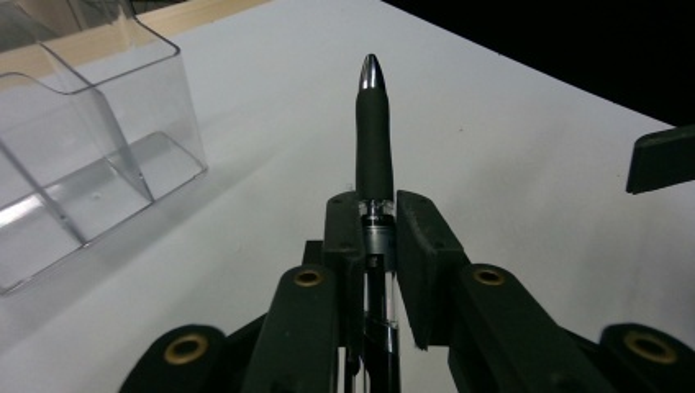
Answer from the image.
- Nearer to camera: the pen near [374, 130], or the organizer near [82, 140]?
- Pretty sure it's the pen.
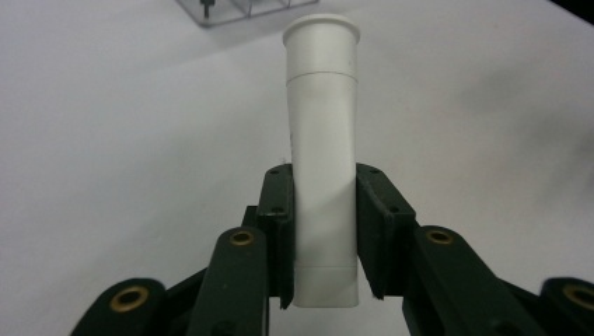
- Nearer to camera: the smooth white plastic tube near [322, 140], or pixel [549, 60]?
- Pretty sure it's the smooth white plastic tube near [322, 140].
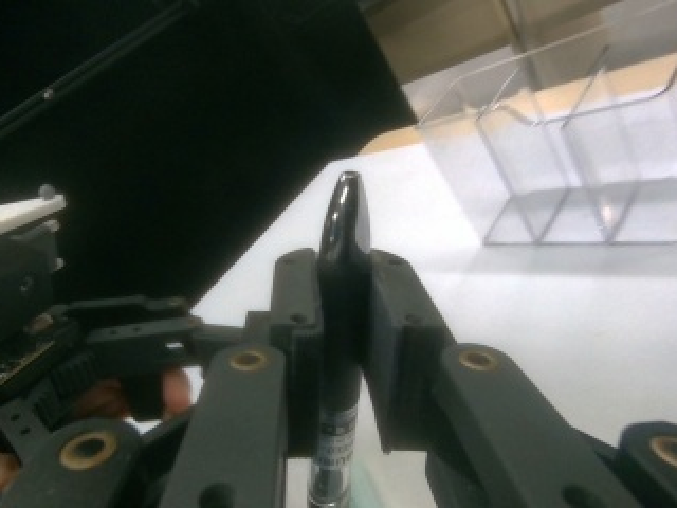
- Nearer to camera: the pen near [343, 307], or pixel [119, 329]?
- Pretty sure it's the pen near [343, 307].
